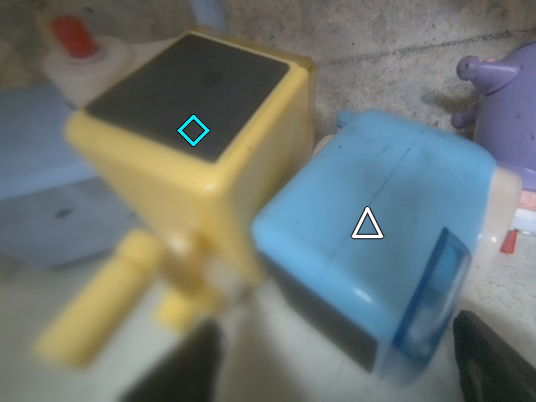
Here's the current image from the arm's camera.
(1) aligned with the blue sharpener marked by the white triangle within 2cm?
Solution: no
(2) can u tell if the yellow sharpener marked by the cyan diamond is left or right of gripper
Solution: left
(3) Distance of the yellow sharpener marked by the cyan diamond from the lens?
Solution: 6.9cm
